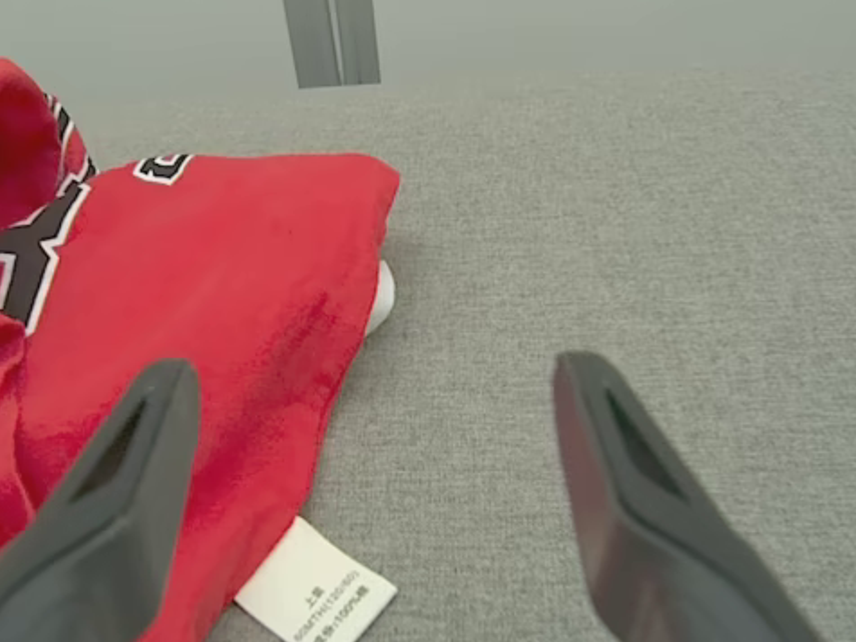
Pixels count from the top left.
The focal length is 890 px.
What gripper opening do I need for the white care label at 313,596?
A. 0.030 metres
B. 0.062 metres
A. 0.030 metres
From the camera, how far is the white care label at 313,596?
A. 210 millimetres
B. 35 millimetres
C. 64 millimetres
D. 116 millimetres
A. 210 millimetres
